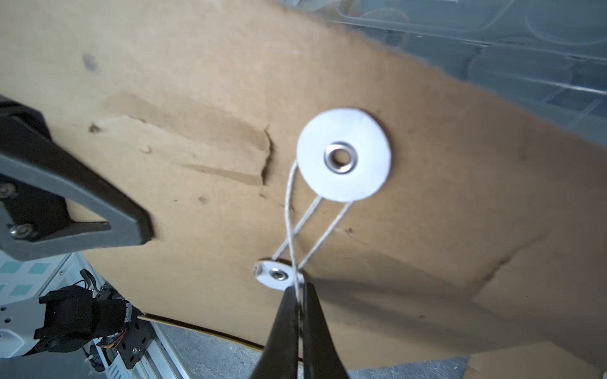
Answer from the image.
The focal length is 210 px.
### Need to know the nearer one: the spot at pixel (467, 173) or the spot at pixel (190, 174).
The spot at pixel (467, 173) is closest.

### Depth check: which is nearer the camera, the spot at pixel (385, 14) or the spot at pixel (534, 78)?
The spot at pixel (534, 78) is closer.

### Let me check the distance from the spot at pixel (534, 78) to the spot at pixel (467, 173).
Somewhere around 0.208 meters.

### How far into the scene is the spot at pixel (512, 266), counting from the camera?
The camera is 0.067 meters from the spot at pixel (512, 266).

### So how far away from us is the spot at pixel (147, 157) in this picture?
0.077 meters, roughly.

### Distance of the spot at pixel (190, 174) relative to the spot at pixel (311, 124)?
Just about 0.048 meters.

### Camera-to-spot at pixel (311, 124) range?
I'd estimate 0.054 meters.

